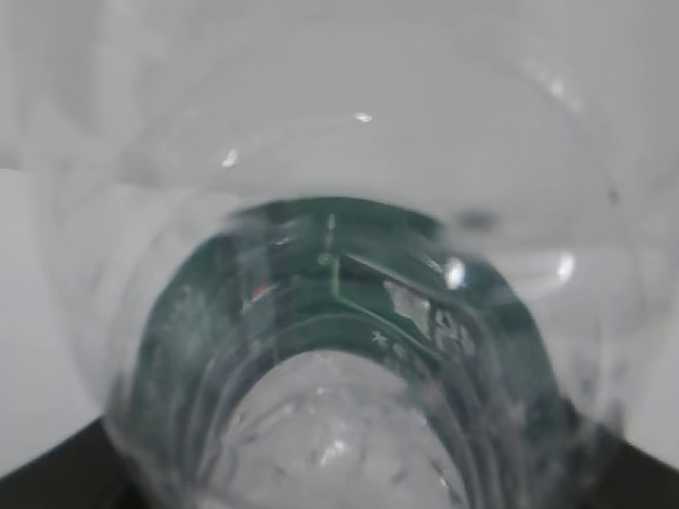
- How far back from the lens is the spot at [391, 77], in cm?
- 35 centimetres
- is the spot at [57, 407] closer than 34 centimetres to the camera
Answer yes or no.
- yes
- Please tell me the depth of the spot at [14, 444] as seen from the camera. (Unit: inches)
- 9 inches
